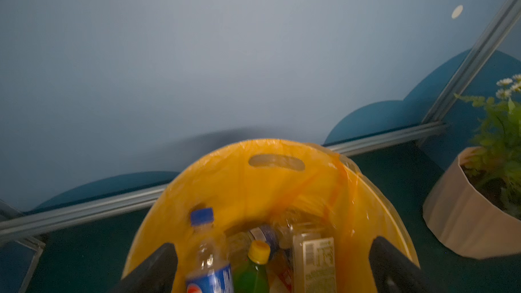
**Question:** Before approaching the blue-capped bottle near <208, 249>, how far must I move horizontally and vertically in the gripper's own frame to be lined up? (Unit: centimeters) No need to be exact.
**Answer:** The gripper should go 8cm to the left and 15cm down.

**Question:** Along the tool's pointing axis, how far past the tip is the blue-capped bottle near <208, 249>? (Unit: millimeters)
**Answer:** The blue-capped bottle near <208, 249> is 107mm ahead.

